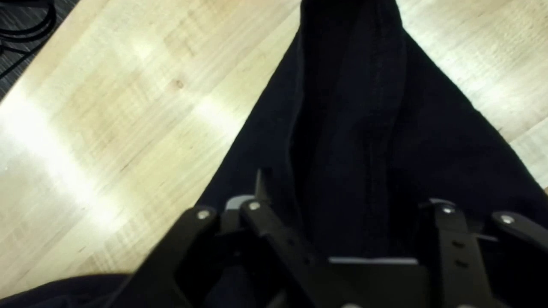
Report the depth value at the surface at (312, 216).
around 161 mm
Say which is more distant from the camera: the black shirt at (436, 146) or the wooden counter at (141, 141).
the wooden counter
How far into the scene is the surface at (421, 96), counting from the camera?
around 158 mm
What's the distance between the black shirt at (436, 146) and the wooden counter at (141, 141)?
around 183 mm
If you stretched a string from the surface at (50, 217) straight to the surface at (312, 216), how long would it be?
around 213 mm
